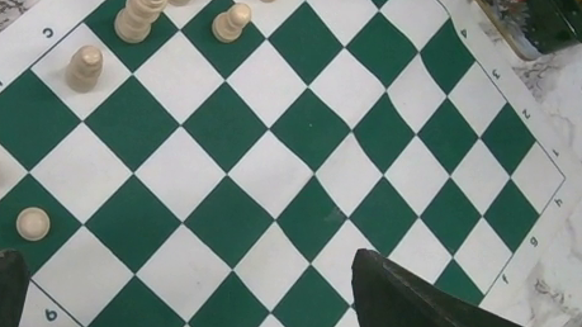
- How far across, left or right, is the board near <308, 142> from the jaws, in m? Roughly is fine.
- Right by 0.06 meters.
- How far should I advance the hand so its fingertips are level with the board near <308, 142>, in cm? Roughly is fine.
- 15 centimeters.
